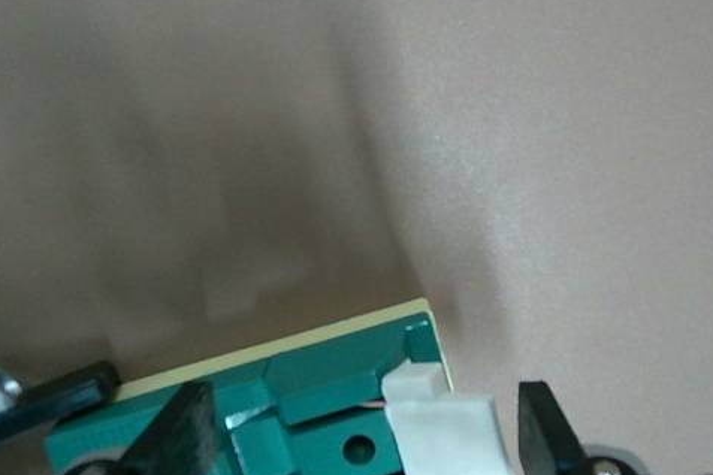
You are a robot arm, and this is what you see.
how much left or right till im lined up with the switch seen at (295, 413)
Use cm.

left 1.8 cm

